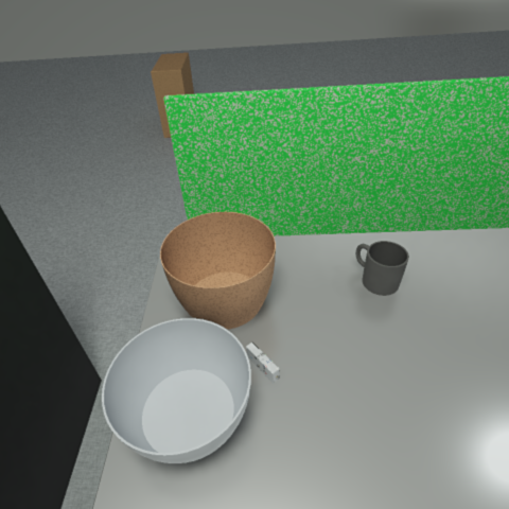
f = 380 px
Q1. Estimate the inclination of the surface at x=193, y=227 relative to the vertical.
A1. about 2°

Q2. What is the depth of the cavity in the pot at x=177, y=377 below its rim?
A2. about 0.10m

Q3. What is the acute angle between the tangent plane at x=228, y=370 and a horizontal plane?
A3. about 68°

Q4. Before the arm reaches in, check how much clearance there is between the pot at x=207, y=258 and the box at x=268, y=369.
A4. about 0.05m

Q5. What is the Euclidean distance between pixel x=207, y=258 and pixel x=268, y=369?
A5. about 0.28m

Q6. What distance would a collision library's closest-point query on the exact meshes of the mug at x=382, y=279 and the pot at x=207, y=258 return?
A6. about 0.18m

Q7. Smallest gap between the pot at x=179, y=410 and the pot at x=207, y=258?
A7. about 0.03m

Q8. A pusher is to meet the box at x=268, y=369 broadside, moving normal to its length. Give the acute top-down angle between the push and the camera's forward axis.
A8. about 50°

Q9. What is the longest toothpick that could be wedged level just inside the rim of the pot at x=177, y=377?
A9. about 0.20m

